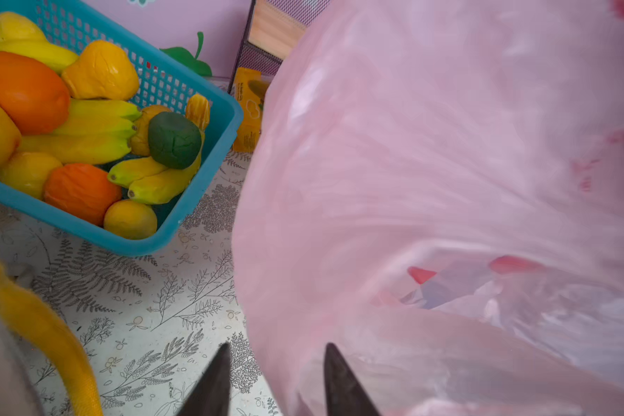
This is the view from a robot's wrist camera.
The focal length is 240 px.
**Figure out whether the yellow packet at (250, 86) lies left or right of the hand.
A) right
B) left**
B

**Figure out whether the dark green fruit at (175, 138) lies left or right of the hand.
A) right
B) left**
B

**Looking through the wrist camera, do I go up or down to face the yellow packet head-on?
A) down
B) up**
B

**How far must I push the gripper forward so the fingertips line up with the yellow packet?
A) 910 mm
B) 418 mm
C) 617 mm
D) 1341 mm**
B

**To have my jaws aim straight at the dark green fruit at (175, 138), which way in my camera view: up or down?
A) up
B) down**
A

